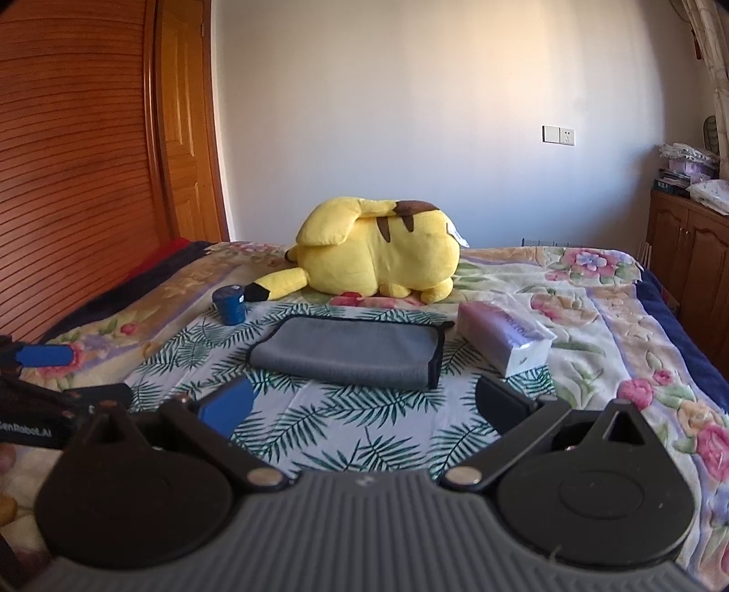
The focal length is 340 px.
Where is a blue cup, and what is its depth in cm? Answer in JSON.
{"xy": [228, 298], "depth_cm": 59.8}
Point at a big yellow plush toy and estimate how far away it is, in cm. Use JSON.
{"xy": [368, 247], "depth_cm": 72.8}
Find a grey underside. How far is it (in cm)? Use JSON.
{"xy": [327, 350], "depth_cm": 51.7}
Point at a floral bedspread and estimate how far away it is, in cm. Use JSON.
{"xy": [611, 350], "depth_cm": 48.9}
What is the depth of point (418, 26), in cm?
122.2
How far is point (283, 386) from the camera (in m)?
0.456
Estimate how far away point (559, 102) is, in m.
1.204
